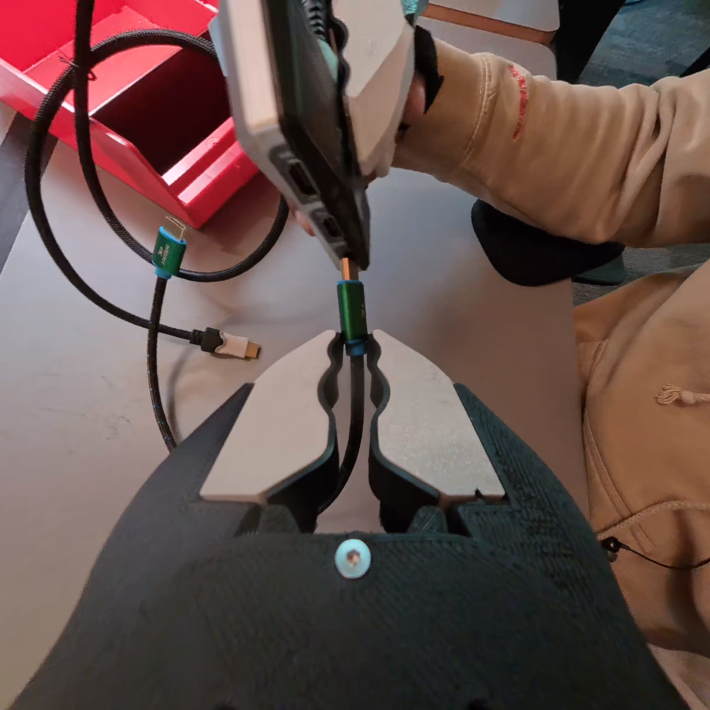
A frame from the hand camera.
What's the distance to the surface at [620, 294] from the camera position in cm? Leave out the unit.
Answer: 34.6
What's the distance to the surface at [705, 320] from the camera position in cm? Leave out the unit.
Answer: 23.5
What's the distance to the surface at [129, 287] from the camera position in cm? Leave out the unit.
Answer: 27.9
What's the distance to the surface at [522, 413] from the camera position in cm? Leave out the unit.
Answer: 29.2
